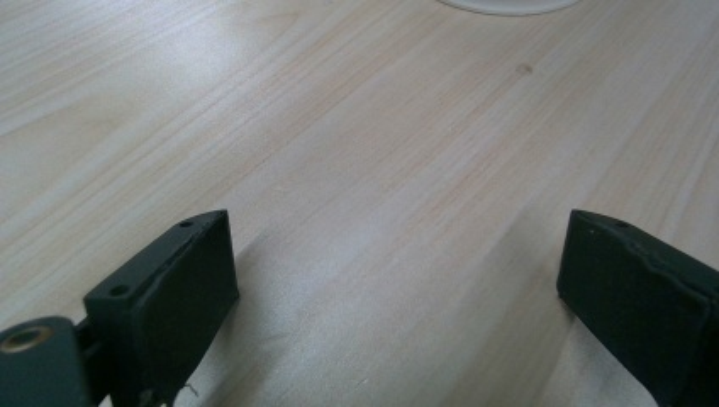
Input: In this picture, how far from the camera is the surface at column 407, row 33?
Output: 14.7 cm
Input: Tell me the distance from the viewpoint to the surface at column 24, row 29.
Output: 15.6 cm
Input: How far away does the surface at column 307, row 256 sit from the point where this was shot?
Output: 10.3 cm
Input: Can you tell how far the surface at column 53, row 216 is from the camera?
Output: 11.2 cm
Input: Which one is less deep in the scene, the surface at column 29, row 299 or the surface at column 275, row 85?
Output: The surface at column 29, row 299
Input: how far between the surface at column 24, row 29 and the surface at column 275, row 85
Output: 11.7 cm
